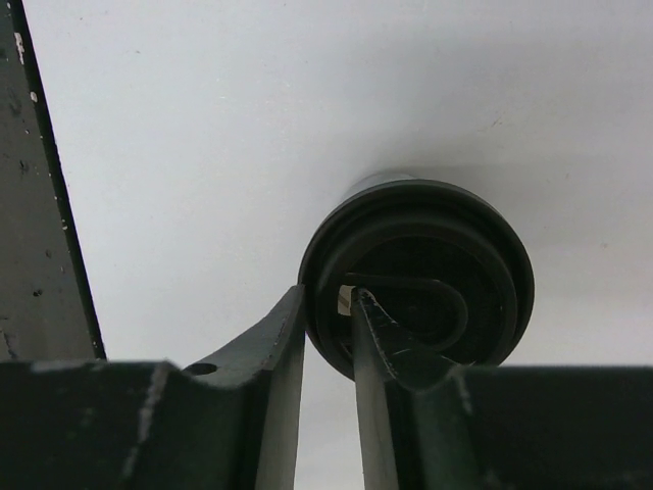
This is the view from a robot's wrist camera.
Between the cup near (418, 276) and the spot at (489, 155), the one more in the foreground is the cup near (418, 276).
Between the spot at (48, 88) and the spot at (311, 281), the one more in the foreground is the spot at (311, 281).
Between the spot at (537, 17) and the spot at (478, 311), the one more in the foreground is the spot at (478, 311).
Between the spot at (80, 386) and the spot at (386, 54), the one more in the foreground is the spot at (80, 386).
